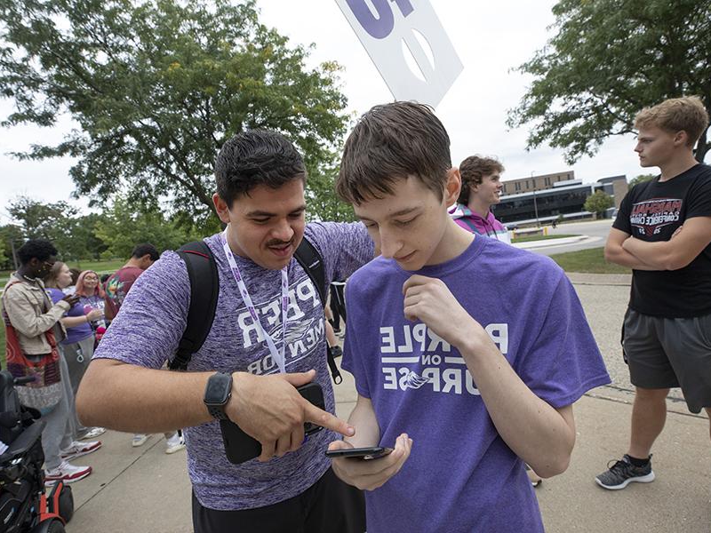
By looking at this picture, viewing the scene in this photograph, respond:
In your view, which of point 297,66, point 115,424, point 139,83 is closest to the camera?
point 115,424

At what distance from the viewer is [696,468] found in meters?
2.86

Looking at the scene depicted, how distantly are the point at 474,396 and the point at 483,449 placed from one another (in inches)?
5.7

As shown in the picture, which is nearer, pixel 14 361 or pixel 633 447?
pixel 633 447

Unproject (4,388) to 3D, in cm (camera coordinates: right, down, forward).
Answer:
(-297, 103, 320)

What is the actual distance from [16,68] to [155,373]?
13.9 meters

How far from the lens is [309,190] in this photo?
610 inches

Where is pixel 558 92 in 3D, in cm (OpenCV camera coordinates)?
(679, -583, 1339)

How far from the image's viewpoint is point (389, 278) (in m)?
1.40

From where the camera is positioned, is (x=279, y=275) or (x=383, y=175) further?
(x=279, y=275)

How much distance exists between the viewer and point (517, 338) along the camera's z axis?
1146mm

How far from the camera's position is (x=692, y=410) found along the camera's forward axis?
2413 millimetres

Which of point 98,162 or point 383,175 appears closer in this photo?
point 383,175

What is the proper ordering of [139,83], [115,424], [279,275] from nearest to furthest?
[115,424]
[279,275]
[139,83]

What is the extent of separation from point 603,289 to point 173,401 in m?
9.86

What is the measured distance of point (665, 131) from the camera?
2.45 m

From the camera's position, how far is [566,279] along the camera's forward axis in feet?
3.82

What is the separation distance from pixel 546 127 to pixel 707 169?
14194 mm

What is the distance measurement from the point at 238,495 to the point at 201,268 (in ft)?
3.01

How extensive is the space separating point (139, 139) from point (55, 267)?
7.37 metres

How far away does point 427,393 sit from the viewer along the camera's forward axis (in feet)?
4.12

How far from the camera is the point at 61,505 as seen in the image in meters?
3.13

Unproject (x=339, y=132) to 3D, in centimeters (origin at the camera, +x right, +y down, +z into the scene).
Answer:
(-58, -456, 1333)
